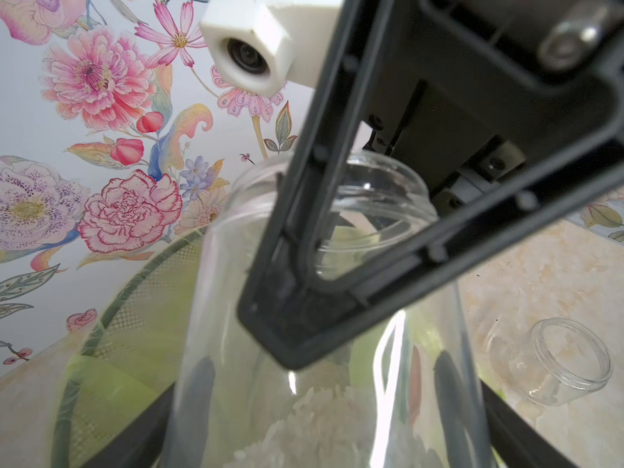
depth from camera for the spot at pixel (216, 206)
[mm]

About 569 millimetres

how far away is the spot at pixel (157, 414) from the camera in this shot
[mm]

About 73 millimetres

distance from camera to the spot at pixel (111, 116) (mm)?

About 385 millimetres

How much distance lies between the spot at pixel (216, 206) and the spot at pixel (111, 116), point to point (mm)?

About 224 millimetres

Camera distance of the spot at pixel (160, 64) (mm)?

About 390 millimetres

Tell me how far it is between the spot at pixel (294, 27) and the spot at pixel (157, 414). [mm]

About 125 millimetres

